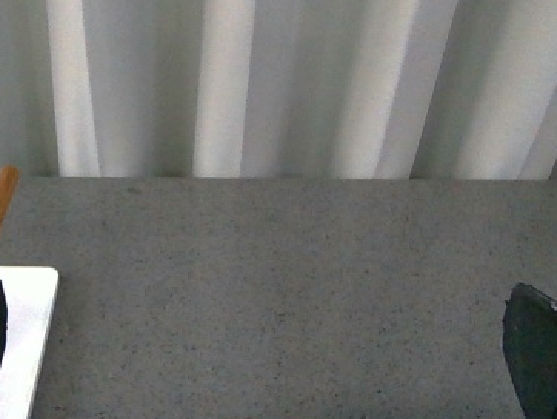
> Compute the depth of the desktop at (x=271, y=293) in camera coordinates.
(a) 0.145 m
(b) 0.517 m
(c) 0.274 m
b
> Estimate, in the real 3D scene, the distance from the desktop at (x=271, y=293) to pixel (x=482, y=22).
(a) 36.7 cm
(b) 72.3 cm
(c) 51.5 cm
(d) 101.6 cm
a
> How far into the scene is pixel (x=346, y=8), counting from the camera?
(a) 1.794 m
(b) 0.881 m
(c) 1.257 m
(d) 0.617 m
d
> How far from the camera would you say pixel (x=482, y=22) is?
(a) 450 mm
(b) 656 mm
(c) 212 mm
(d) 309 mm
b
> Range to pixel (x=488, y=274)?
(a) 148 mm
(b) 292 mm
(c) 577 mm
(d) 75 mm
c
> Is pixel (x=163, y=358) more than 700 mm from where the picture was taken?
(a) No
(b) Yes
a
